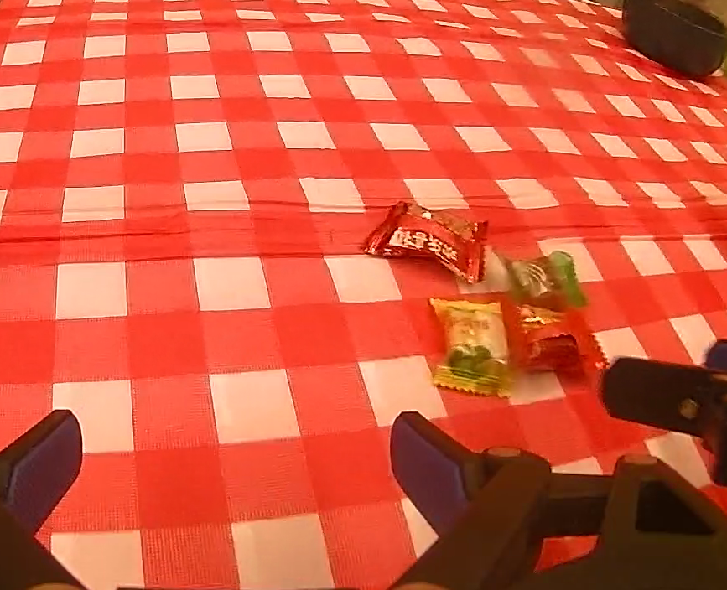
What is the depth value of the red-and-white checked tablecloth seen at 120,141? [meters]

Roughly 0.297 m

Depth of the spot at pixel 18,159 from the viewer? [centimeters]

Roughly 27.2 cm

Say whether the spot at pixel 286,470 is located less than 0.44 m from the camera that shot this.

Yes

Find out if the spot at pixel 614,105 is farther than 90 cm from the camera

No

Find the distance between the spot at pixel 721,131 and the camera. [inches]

Roughly 18.9 in

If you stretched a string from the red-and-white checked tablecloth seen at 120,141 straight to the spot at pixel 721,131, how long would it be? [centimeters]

Roughly 48.9 cm

